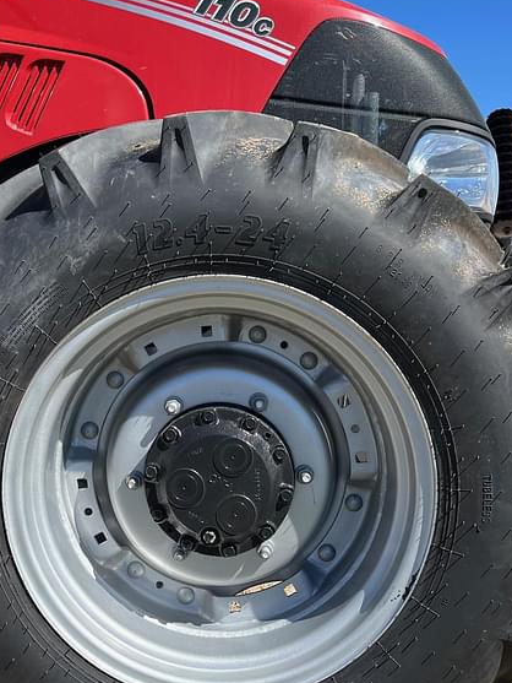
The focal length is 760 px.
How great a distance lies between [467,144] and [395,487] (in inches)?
40.2

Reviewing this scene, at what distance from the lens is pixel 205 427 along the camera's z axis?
5.88 ft

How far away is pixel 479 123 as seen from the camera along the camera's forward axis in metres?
2.23

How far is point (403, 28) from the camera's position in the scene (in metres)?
2.19

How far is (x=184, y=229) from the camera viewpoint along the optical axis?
1619 millimetres

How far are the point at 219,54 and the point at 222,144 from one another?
19.3 inches

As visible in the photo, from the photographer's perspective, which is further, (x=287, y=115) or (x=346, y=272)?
(x=287, y=115)

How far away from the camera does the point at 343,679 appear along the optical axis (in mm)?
1638

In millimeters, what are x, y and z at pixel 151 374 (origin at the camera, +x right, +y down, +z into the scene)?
(-259, 82, 1868)

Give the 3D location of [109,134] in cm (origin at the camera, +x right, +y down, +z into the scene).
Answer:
(-33, -46, 171)

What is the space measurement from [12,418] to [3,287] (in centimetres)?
28

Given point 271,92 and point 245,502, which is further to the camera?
point 271,92

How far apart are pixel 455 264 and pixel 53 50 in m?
1.22

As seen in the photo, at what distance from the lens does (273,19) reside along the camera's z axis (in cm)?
206

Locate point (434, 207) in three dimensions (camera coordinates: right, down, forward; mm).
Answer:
(386, -289, 1678)

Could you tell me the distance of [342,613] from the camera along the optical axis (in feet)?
5.68

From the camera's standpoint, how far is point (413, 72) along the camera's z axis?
213 centimetres

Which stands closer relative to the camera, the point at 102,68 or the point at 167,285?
the point at 167,285

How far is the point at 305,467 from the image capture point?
1846mm

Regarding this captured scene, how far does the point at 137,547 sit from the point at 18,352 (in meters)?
0.57

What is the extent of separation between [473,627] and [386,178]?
99 centimetres
